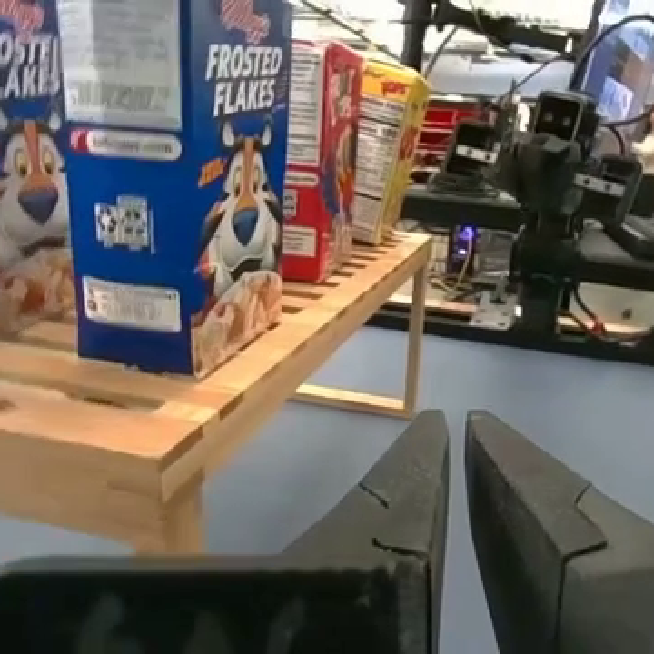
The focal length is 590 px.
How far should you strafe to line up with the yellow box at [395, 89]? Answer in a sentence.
The lateral move that lines the hand up with the yellow box at [395, 89] is 0.7 inches to the left.
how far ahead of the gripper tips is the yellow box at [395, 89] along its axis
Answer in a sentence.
In the pointing direction, the distance still to close between the jaws and the yellow box at [395, 89] is 12.8 inches.
